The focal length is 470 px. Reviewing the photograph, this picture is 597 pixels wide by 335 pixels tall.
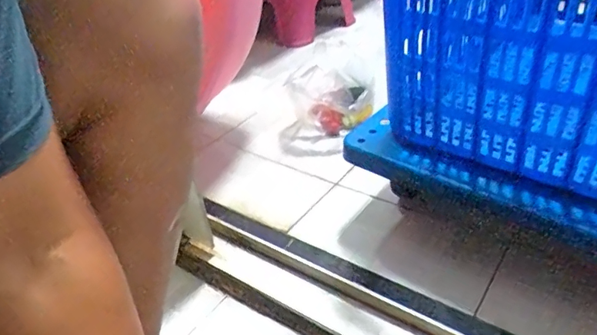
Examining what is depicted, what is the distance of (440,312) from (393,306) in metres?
0.073

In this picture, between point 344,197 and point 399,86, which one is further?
point 344,197

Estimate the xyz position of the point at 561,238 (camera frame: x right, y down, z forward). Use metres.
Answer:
(0.301, 0.081, 0.540)

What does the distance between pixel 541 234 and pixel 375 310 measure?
218 mm

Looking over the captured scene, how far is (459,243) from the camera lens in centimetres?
66.8

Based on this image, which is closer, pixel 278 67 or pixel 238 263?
pixel 238 263

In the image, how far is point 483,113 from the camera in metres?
0.506

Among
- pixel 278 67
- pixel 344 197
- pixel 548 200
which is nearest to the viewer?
pixel 548 200

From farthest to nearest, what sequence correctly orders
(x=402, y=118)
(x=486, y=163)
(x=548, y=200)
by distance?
(x=402, y=118)
(x=486, y=163)
(x=548, y=200)

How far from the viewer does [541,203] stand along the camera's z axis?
0.526 metres

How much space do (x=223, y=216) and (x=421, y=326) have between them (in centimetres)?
33.1

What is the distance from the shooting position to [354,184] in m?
0.813

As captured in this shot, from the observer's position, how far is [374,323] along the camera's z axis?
593 millimetres

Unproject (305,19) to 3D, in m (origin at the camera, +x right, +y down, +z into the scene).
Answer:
(0.019, -0.426, 1.362)

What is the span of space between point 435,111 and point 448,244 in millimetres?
219

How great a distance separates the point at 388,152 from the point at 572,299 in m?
0.287

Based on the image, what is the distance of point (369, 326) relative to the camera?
0.595m

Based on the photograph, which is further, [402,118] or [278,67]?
[278,67]

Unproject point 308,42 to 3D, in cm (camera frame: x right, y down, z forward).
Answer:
(2.8, -36.8, 139.5)

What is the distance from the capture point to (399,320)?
0.582 meters

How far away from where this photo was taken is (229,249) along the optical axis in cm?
70.6

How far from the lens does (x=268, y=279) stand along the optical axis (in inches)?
26.12

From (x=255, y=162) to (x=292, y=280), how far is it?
1.036ft
